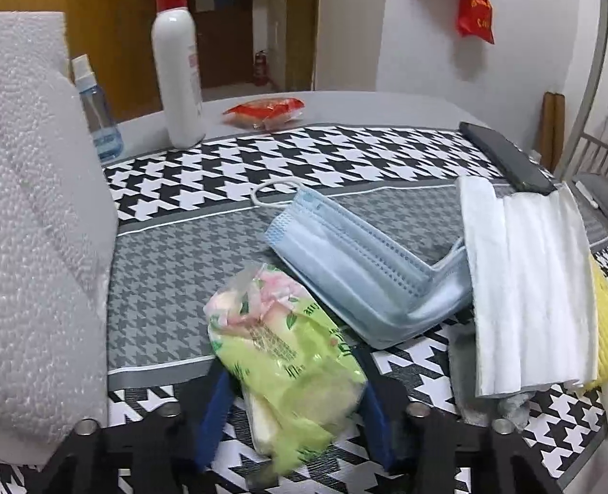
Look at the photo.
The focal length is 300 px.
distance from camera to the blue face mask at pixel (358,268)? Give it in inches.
5.1 in

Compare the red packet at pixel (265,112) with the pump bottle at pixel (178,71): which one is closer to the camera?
the pump bottle

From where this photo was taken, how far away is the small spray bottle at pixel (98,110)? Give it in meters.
0.237 m

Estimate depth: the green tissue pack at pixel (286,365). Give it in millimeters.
93 mm

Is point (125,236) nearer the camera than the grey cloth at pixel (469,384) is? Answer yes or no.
no

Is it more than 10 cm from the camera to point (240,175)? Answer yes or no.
yes

